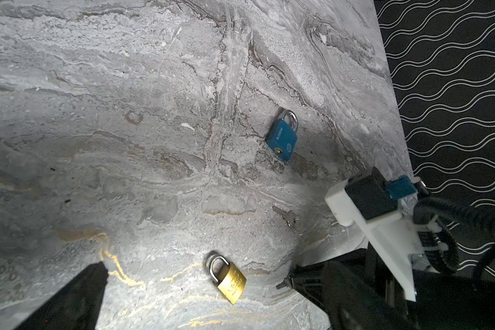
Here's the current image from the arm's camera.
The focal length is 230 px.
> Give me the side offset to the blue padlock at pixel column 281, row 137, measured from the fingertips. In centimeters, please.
Best guess: 8.4 centimeters to the right.
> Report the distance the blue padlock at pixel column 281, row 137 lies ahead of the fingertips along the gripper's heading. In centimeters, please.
Something like 18.8 centimeters.
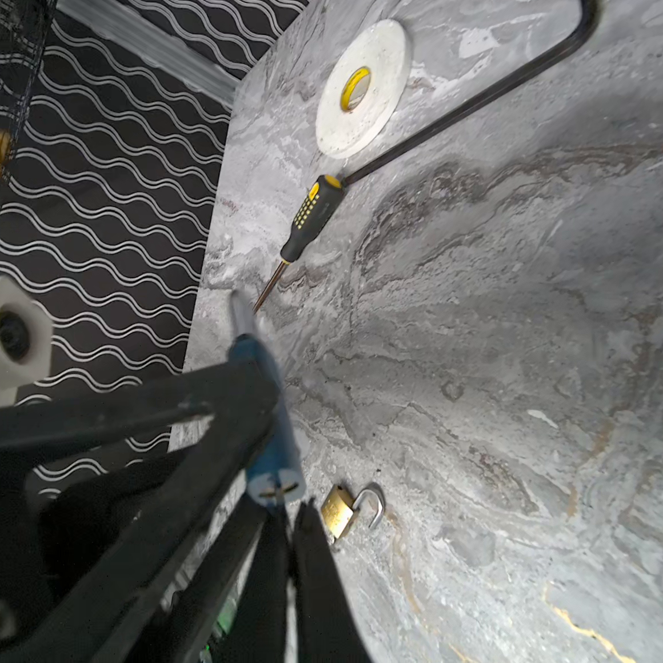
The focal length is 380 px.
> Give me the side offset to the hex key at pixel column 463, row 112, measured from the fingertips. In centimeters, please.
Best guess: 12.2 centimeters to the right.
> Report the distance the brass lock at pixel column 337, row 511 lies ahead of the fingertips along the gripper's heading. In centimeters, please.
Something like 12.5 centimeters.
